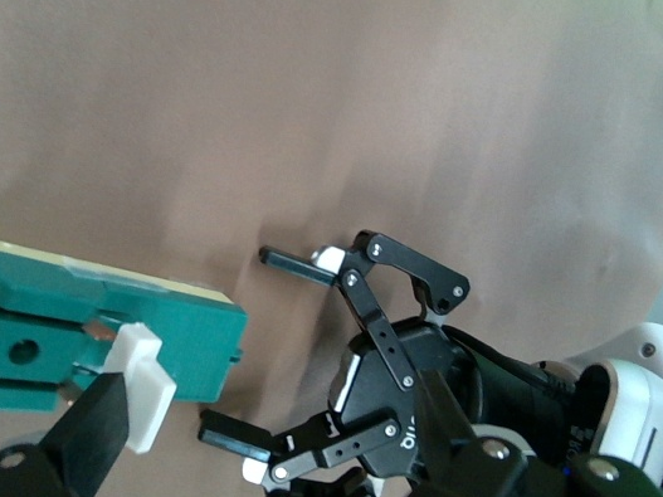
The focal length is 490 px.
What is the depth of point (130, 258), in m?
0.22
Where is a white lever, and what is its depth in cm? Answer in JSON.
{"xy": [144, 383], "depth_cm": 14.8}
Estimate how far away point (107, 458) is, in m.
0.13
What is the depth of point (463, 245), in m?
0.35
